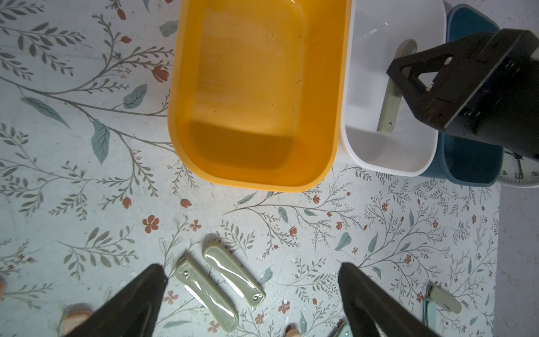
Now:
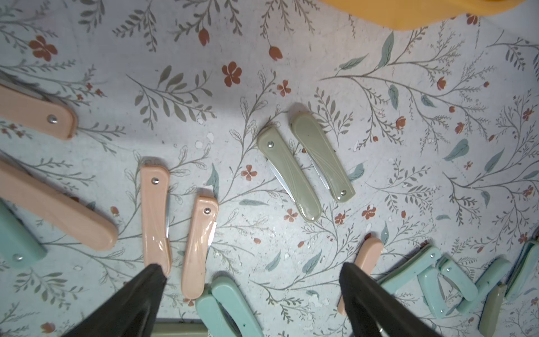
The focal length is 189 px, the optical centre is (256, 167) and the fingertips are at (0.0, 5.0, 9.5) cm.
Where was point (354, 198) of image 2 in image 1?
[269, 297]
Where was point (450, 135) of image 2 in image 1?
[334, 232]
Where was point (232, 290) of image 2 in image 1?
out of view
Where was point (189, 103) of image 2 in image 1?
[114, 252]
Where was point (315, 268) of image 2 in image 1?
out of view
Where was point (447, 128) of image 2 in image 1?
[330, 227]
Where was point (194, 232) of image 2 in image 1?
out of view
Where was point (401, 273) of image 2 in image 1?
out of view
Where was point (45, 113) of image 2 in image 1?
out of view
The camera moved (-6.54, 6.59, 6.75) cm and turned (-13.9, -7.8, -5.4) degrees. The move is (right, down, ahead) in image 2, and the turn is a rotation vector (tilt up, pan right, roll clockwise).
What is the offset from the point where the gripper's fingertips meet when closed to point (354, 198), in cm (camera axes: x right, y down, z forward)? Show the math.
Match in image 1: (269, 297)
Lens distortion: small
With the camera's turn undone = (269, 297) rotated by (13.9, 7.8, 5.4) degrees = (283, 241)
Parallax in x = 283 - 354 = -71 px
Pixels from centre = 283 - 256 = 27 px
Depth = (focal length * move right - pixels from centre * move ahead) / parallax = (189 * (-6.54) - 27 * 6.75) / (-71) = (-1236.06 - 182.25) / (-71) = -1418.31 / (-71) = 20.0 cm
Right of the camera ~ 10.5 cm
Down from the camera ~ 3.1 cm
From the fingertips = (right, down, depth) - fingertips = (10.5, 3.1, 20.0) - (0.0, 5.0, 9.5) = (10.5, -1.9, 10.5) cm
Between the fingers? no
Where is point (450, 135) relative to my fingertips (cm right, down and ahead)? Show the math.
Match in image 1: (334, 232)
Lens distortion: small
With the camera's turn undone = (334, 232) rotated by (13.9, 7.8, 5.4) degrees = (356, 194)
Parallax in x = 356 - 450 = -94 px
Pixels from centre = 356 - 256 = 100 px
Depth = (focal length * move right - pixels from centre * move ahead) / parallax = (189 * (-6.54) - 100 * 6.75) / (-94) = (-1236.06 - 675) / (-94) = -1911.06 / (-94) = 20.3 cm
Right of the camera ~ 21.0 cm
Down from the camera ~ -3.2 cm
From the fingertips = (right, down, depth) - fingertips = (21.0, -3.2, 20.3) - (0.0, 5.0, 9.5) = (21.0, -8.2, 10.8) cm
Between the fingers? no
